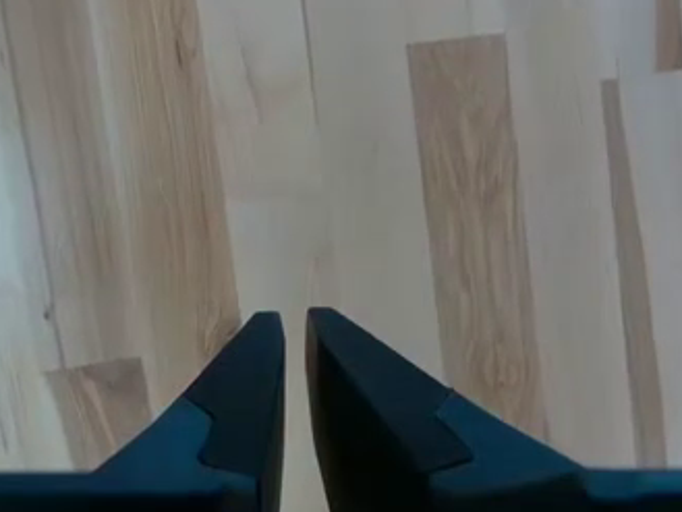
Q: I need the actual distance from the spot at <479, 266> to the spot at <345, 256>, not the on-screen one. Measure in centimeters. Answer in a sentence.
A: I'd say 6 centimetres.
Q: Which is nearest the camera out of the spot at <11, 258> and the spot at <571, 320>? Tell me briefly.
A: Closer: the spot at <11, 258>
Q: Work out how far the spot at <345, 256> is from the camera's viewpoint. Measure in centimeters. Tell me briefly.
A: Around 30 centimetres.
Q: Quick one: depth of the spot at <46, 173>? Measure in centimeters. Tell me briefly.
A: 25 centimetres or so.
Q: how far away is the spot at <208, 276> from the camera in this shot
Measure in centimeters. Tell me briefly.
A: Looks like 28 centimetres.
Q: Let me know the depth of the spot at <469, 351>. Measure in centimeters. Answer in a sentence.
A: I'd say 32 centimetres.
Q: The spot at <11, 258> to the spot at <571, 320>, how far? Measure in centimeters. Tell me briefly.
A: Somewhere around 25 centimetres.
